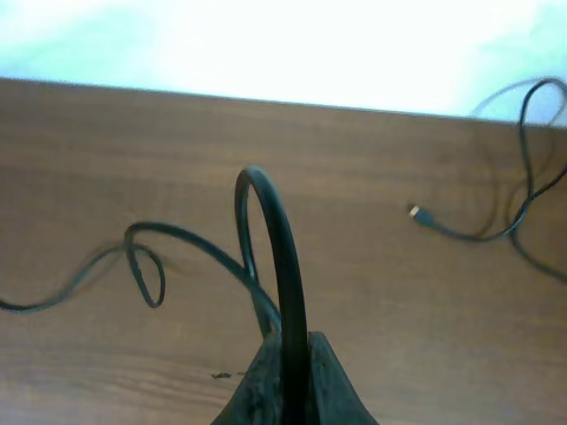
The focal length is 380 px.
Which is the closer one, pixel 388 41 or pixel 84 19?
pixel 388 41

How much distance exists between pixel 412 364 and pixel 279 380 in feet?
1.41

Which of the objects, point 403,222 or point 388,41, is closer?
point 388,41

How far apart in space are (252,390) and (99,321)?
0.48 metres

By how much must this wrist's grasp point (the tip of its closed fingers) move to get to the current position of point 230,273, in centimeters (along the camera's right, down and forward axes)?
(-7.0, 4.3, 39.8)

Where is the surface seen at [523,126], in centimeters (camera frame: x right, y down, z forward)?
(35.9, -12.8, 55.4)

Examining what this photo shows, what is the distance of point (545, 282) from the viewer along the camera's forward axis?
0.47m

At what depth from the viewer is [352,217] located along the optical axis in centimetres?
51.3

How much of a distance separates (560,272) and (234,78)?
50.9cm

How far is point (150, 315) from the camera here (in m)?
0.48

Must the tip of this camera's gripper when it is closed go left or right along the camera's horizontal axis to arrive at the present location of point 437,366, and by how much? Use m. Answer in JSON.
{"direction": "right", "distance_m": 0.177}

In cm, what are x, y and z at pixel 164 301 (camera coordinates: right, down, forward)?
(-14.7, 11.1, 48.4)

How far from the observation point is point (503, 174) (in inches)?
20.74

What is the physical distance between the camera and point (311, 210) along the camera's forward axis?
1.704 ft

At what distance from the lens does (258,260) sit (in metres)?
0.50

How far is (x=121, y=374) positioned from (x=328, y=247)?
0.956 feet

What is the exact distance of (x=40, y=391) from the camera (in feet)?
1.48

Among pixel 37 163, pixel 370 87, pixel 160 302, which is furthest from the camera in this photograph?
pixel 37 163

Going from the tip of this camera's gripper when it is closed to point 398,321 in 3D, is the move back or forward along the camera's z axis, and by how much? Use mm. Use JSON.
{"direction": "forward", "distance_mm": 365}

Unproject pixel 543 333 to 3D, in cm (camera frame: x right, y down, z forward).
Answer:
(31.4, 14.6, 44.6)

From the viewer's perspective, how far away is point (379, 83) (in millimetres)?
523

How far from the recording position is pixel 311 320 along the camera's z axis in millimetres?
466

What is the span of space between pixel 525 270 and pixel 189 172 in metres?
0.47

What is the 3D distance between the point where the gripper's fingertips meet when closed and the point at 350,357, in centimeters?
38.6

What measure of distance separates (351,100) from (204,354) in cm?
40.2

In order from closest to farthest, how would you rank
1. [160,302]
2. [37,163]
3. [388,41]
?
[388,41] < [160,302] < [37,163]
